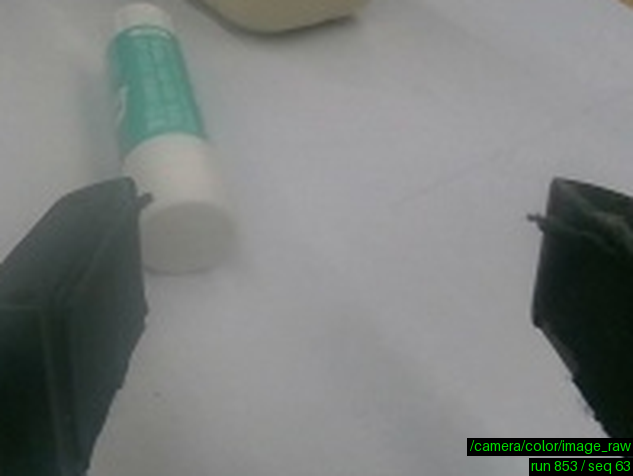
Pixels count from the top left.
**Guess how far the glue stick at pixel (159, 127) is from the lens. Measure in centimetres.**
17.5

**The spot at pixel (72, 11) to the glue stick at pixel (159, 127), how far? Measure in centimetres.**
10.7

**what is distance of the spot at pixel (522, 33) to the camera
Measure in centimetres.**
34.8

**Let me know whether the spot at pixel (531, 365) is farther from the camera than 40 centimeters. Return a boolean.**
False

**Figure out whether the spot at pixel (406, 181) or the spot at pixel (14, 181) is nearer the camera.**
spot at pixel (14, 181)

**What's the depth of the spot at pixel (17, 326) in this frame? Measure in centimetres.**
6.8

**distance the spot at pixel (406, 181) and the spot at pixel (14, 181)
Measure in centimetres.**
12.0

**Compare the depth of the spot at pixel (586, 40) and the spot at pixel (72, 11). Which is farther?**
spot at pixel (586, 40)

